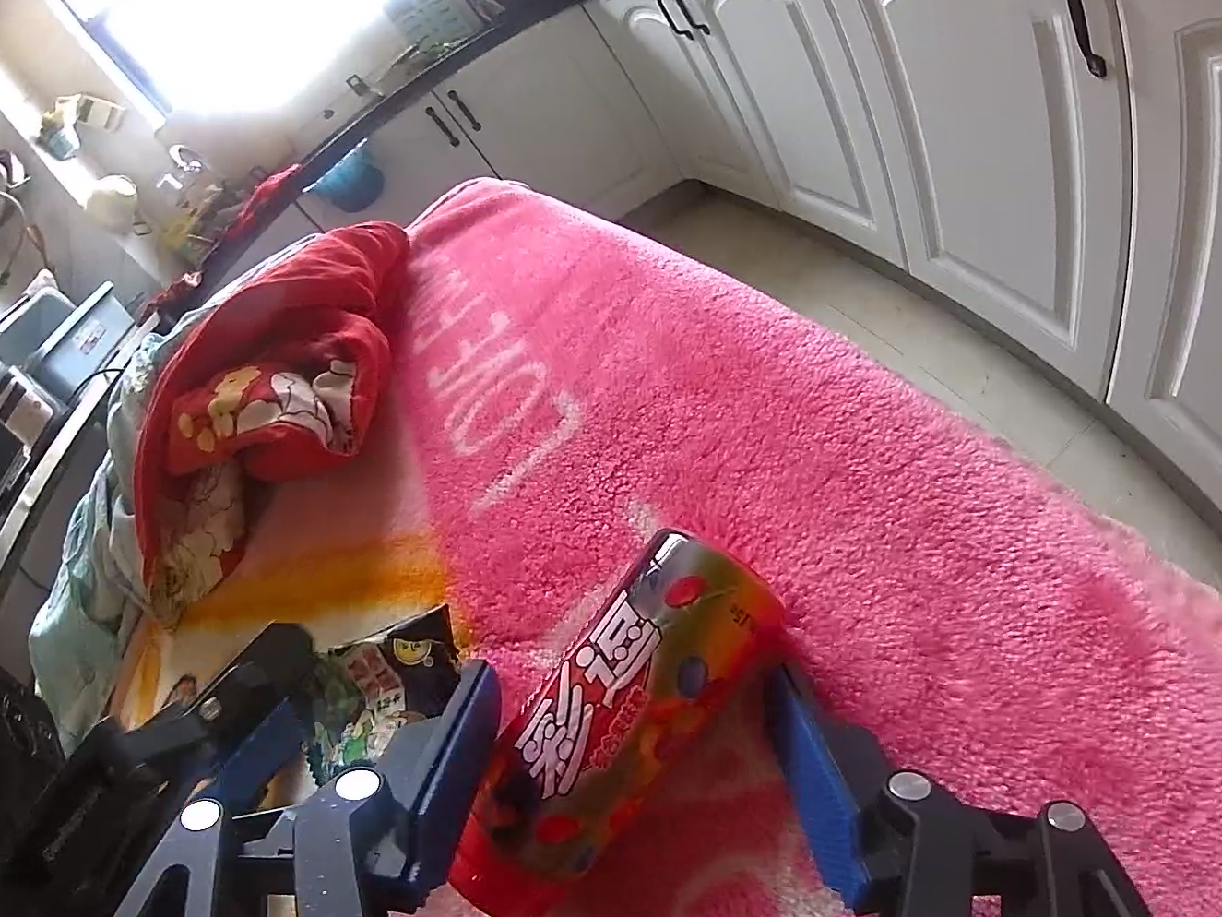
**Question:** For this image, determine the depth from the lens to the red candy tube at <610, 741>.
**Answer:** That's 4.1 in.

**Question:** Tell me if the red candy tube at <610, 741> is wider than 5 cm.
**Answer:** No

